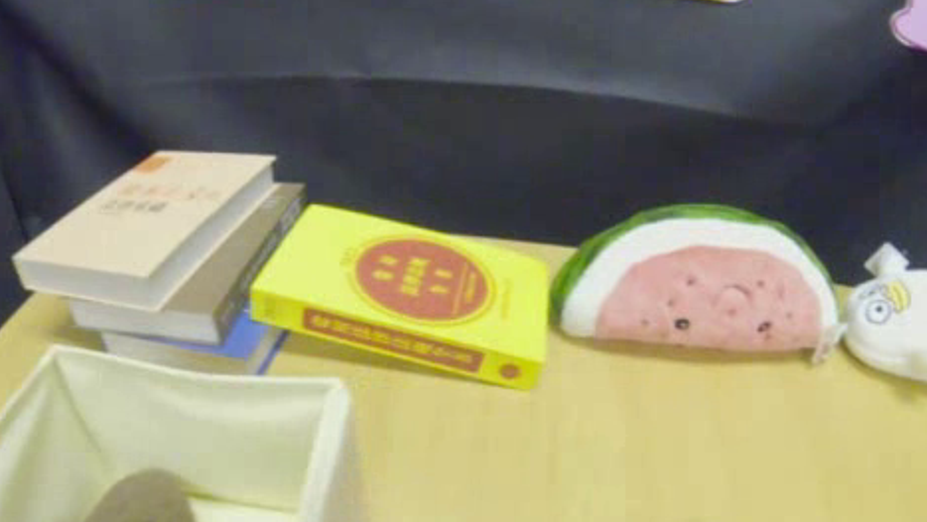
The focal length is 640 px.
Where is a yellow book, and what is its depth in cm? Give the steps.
Pixel: (413, 292)
Opposite edges: (271, 260), (547, 327)
Size in the image = sqrt((547 - 271)^2 + (327 - 260)^2) = 284 px
Real size ≈ 26.6 cm
Distance from the camera = focal length * real size / size in the image = 640 * 26.6 / 284 = 59.9 cm
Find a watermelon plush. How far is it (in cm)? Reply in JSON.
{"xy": [701, 282], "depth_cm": 56.3}
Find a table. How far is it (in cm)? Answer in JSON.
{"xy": [562, 501], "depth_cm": 46.5}
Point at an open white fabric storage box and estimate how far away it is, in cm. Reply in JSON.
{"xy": [308, 501], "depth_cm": 27.1}
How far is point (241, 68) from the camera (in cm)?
77.7
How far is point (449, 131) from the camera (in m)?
0.813
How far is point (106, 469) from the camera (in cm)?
39.7
